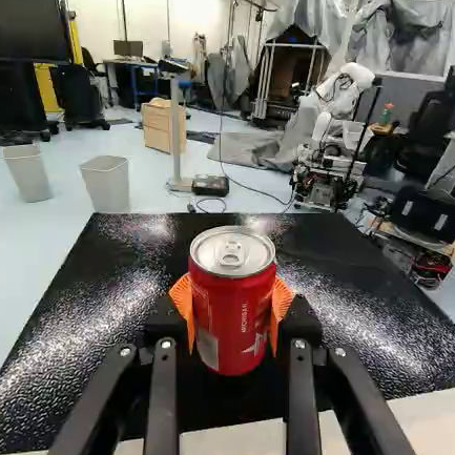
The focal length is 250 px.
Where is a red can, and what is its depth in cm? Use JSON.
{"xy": [234, 319], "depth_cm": 17.0}
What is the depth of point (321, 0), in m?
3.73
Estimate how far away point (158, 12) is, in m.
5.77
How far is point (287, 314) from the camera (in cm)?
14.8
